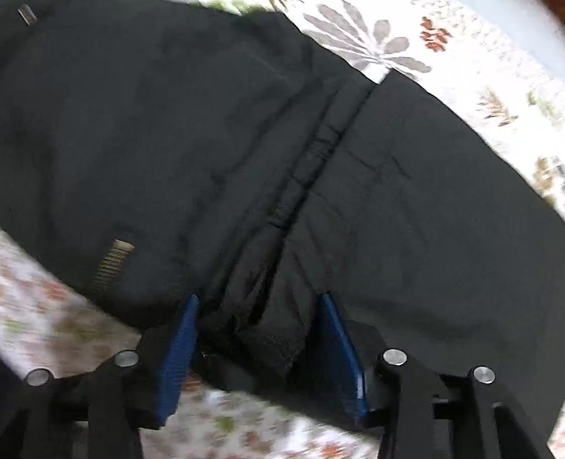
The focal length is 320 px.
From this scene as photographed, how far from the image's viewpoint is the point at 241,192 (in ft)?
0.49

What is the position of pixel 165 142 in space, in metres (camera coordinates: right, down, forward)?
(-0.062, -0.046, 0.153)

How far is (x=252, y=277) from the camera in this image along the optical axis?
133 millimetres

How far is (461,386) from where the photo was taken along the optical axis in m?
0.07

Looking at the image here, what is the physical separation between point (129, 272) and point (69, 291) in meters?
0.06

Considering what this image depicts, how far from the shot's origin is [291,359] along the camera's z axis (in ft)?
0.37

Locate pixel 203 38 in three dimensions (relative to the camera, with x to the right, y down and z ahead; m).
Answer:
(-0.052, -0.132, 0.182)

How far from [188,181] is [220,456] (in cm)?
15.7

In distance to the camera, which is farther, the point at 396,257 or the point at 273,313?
the point at 396,257

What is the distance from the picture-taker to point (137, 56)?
16.3cm

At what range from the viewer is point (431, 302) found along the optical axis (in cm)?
14.8

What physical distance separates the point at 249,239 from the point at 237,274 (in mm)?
18

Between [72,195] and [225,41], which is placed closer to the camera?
[72,195]

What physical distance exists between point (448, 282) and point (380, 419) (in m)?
0.11

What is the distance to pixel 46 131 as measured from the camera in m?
0.14

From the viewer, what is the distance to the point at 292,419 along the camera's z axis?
156 millimetres

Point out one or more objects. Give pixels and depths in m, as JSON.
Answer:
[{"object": "pants", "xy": [168, 156], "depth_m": 0.152}]

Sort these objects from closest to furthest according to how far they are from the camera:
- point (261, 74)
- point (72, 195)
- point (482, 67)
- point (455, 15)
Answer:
1. point (72, 195)
2. point (261, 74)
3. point (482, 67)
4. point (455, 15)
